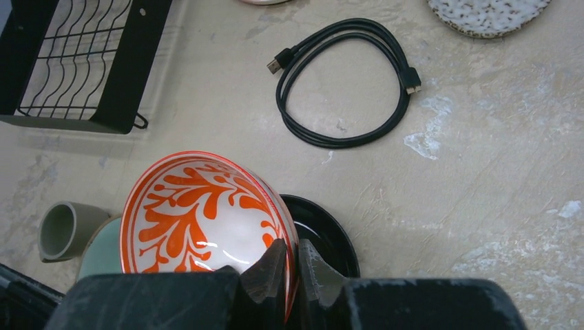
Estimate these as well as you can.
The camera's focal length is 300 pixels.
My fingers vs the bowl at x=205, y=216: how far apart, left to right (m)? left 0.058
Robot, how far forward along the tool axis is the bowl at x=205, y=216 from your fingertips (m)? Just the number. 0.042
